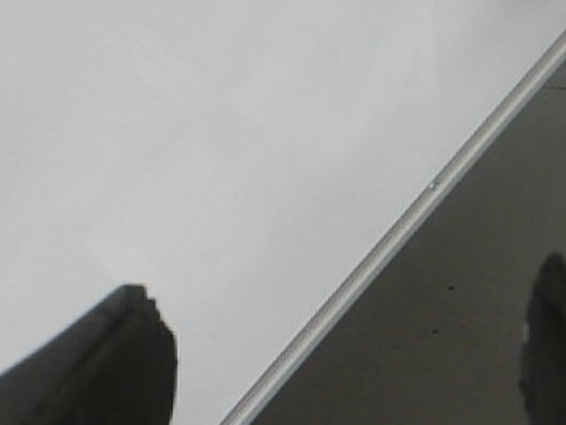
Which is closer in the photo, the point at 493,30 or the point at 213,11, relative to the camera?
the point at 213,11

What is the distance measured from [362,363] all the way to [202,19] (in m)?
0.85

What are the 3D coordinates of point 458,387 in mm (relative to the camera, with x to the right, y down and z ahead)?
(250, 248, 1105)

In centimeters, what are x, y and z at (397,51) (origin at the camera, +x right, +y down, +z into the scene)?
(6.5, -9.1, 43.4)

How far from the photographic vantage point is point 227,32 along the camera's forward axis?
374 millimetres

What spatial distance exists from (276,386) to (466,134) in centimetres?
19.6

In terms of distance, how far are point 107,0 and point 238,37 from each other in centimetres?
6.7

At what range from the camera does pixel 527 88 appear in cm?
49.8

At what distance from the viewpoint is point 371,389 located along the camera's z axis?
112.6 cm

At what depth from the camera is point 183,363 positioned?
0.43 metres

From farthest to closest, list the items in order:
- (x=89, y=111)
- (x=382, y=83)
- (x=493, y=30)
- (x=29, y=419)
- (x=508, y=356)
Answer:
(x=508, y=356), (x=493, y=30), (x=382, y=83), (x=89, y=111), (x=29, y=419)

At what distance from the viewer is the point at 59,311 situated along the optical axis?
1.244 ft

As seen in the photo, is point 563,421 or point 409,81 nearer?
point 563,421

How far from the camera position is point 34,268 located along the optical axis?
1.195 feet

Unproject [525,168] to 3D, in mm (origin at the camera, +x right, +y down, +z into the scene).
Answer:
(379, -68, 1190)

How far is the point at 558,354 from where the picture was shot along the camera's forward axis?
0.335ft

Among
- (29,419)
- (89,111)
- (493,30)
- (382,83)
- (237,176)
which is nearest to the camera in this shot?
(29,419)

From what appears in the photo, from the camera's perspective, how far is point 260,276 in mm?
438

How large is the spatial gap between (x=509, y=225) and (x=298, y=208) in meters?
0.80

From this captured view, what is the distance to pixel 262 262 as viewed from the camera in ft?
1.42

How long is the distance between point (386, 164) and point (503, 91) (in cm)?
10.3

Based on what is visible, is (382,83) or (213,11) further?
(382,83)

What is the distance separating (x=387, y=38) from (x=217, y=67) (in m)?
0.11
